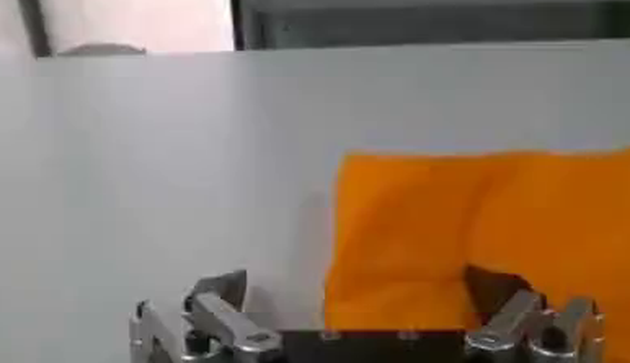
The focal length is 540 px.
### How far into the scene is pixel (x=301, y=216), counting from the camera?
Roughly 0.280 meters.

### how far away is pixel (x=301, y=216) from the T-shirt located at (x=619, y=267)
Roughly 0.148 meters.

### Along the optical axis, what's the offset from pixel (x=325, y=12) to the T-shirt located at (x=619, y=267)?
Roughly -1.115 meters.

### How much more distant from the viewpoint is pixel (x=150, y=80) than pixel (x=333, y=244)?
Roughly 0.198 meters.

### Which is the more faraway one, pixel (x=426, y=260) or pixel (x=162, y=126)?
Pixel (x=162, y=126).

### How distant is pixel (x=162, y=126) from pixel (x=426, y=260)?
Roughly 0.223 meters.

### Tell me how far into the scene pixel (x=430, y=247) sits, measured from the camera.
Roughly 0.231 meters.

